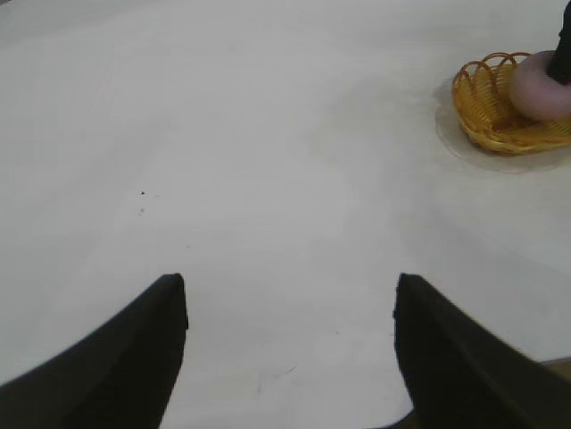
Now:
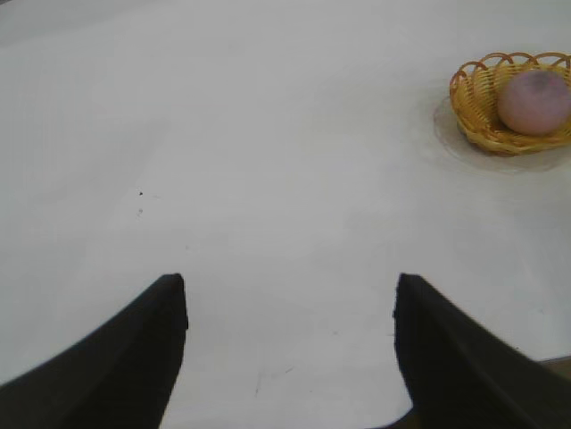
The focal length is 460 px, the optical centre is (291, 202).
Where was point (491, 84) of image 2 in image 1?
[493, 84]
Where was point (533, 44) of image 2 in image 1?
[532, 44]
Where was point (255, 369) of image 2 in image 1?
[255, 370]
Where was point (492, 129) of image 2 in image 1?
[494, 128]
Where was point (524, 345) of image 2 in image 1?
[525, 346]
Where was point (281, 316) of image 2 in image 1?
[281, 317]
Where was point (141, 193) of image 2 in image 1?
[143, 193]
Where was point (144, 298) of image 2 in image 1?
on the gripper
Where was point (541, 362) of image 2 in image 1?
[542, 362]
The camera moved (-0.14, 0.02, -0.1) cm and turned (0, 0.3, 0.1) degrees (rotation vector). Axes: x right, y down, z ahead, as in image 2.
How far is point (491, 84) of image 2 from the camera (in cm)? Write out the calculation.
Match in image 1: (493, 84)
Lens distortion: small
Corrected for the turn = (493, 84) rotated by (0, -0.3, -0.1) degrees = (490, 84)
Shift in x = 490 - 491 = -1 px, too small to triangulate
Depth by eye ~ 47.7 cm
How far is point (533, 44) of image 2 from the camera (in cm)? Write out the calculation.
Match in image 1: (532, 44)
Lens distortion: small
Corrected for the turn = (532, 44) rotated by (0, -0.3, -0.1) degrees = (529, 44)
Shift in x = 529 - 533 = -4 px, too small to triangulate
Depth by eye ~ 56.7 cm
